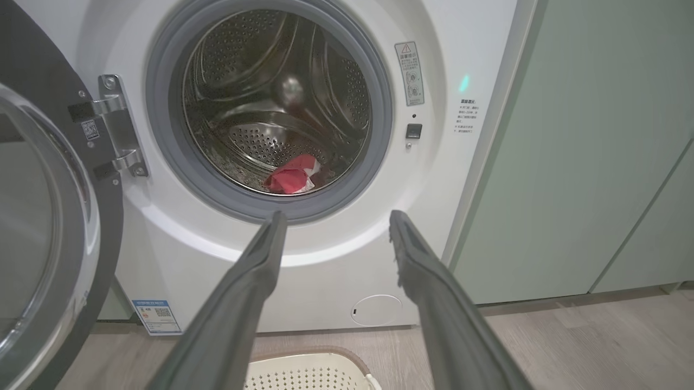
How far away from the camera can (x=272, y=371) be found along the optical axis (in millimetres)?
442

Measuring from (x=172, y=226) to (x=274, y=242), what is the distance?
43.2cm

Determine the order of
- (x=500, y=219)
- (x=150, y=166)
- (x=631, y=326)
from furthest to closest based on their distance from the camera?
(x=631, y=326)
(x=500, y=219)
(x=150, y=166)

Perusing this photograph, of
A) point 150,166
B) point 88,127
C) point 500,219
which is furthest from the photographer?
point 500,219

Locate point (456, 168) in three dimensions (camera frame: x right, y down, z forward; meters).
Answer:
(0.173, -0.028, 0.416)

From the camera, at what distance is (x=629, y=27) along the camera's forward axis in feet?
1.126

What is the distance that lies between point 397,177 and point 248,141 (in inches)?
19.17

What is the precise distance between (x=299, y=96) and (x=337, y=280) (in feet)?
1.526

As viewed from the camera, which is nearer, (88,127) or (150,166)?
(88,127)

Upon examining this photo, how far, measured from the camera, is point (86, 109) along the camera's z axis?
28.9cm

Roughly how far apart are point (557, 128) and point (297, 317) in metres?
0.593

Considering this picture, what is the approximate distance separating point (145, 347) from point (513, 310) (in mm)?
916

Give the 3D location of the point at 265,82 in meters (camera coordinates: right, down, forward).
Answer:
(-0.205, -0.266, 0.678)

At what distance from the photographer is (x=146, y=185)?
0.398m

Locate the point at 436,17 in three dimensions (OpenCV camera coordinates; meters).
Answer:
(0.107, -0.200, 0.311)

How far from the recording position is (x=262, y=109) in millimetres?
708

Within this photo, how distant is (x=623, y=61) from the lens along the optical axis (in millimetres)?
367

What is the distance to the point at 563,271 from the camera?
0.597 meters

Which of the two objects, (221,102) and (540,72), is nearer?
(540,72)

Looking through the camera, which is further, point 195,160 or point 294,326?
point 294,326

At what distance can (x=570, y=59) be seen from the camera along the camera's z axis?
0.357 meters

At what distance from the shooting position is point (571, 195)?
1.585ft

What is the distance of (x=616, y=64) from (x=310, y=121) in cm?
61.2
